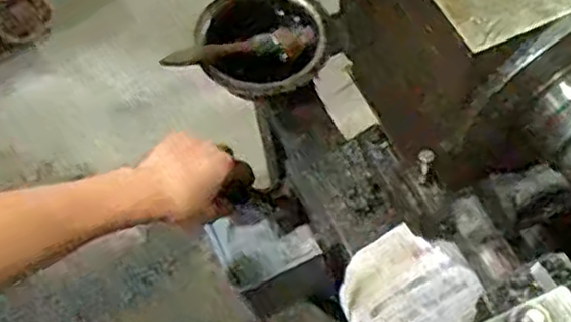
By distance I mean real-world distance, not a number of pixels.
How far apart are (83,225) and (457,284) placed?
0.30 metres

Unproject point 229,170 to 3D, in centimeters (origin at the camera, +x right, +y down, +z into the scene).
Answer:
(-5.0, 0.8, 67.2)

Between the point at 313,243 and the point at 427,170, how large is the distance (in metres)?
0.23

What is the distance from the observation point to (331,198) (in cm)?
70.4

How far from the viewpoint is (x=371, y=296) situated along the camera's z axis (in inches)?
25.52

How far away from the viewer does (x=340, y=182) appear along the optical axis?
0.71 m

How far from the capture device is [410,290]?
62.4 centimetres

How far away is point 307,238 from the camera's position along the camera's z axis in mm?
725

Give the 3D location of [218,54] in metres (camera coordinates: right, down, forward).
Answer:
(-0.063, -0.103, 0.706)

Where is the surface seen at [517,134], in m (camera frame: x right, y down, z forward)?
(0.167, -0.019, 0.523)

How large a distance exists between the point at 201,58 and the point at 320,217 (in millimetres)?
191

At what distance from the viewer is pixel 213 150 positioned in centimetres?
66.4

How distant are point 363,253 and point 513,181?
0.529 feet

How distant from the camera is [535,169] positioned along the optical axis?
55.9 cm

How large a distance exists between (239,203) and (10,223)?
0.23 m

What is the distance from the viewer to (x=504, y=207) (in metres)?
0.56

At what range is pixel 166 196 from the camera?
615 mm
